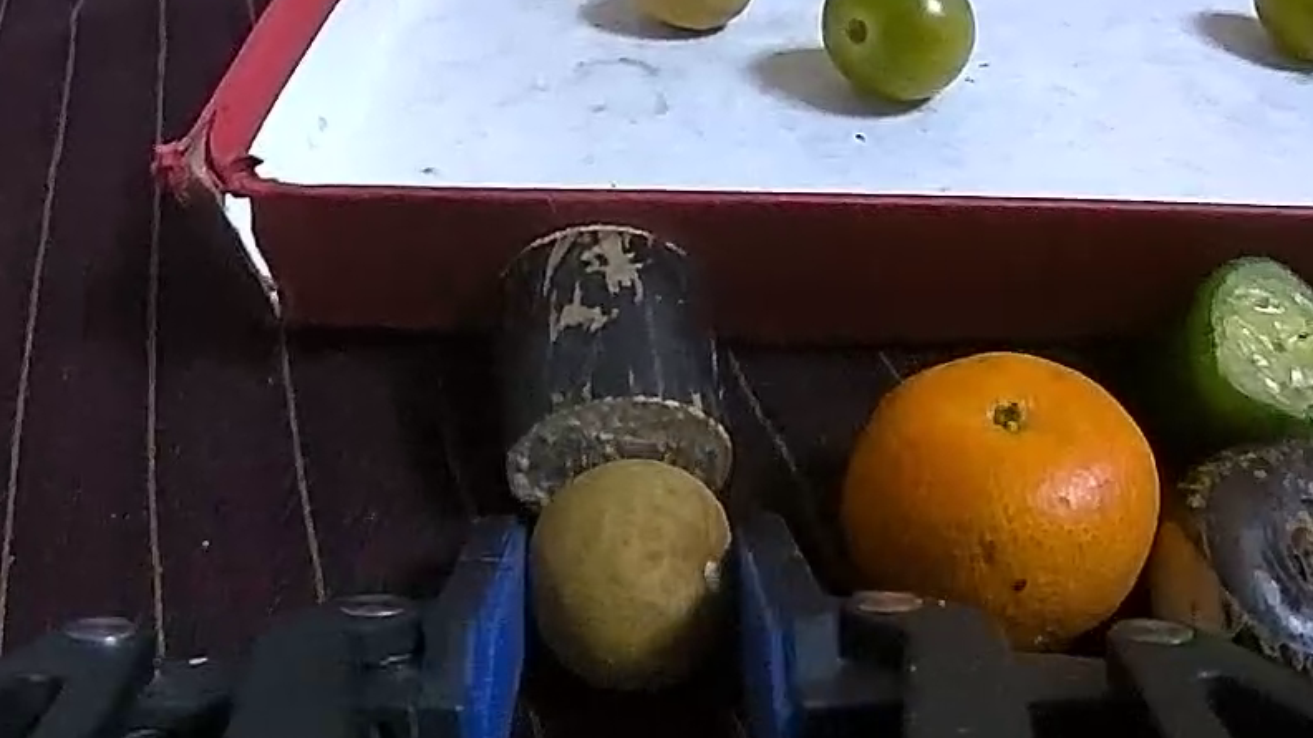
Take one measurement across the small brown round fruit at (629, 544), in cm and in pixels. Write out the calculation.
Physical span ≈ 2.7 cm
Opposite edges: (629, 460), (629, 689)
Span in pixels = 689 − 460 = 229 px
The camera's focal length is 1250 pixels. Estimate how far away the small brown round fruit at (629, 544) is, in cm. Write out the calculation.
Distance = focal length × physical span ÷ span in pixels = 1250 × 2.7 ÷ 229 = 14.7 cm
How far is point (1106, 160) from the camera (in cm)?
25.8
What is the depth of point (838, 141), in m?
0.264
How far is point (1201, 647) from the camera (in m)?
0.089
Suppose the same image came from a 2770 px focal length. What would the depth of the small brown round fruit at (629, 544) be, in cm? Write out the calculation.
Distance = focal length × physical span ÷ span in pixels = 2770 × 2.7 ÷ 229 = 32.7 cm
